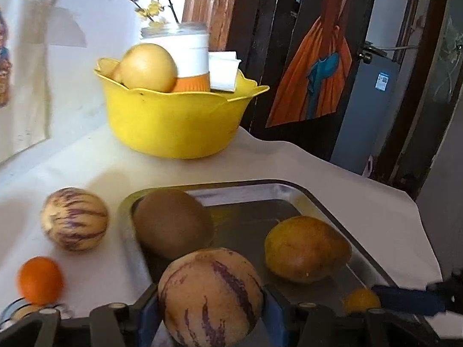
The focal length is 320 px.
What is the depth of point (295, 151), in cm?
47.0
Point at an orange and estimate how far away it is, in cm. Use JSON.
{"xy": [40, 280], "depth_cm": 17.7}
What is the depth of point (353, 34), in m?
0.97
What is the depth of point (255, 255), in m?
0.27
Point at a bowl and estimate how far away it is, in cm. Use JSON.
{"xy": [175, 120], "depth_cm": 31.6}
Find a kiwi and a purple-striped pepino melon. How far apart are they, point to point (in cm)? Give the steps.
Kiwi: pixel (173, 223), depth ~ 22.5 cm
Purple-striped pepino melon: pixel (212, 299), depth ~ 12.0 cm
Gap in the image plane ~ 3.9 cm
Depth gap = 22.5 - 12.0 = 10.5 cm
Total distance = sqrt(gap in the image plane**2 + depth gap**2) = sqrt(3.9**2 + 10.5**2) = 11.2 cm
